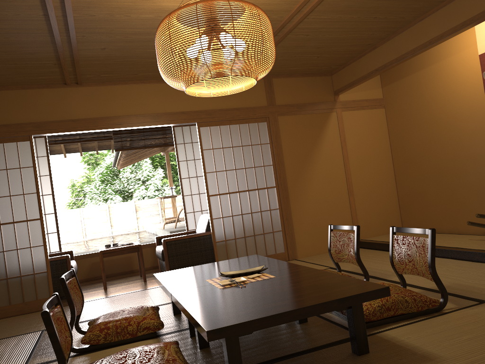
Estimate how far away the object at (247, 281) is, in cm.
297.6
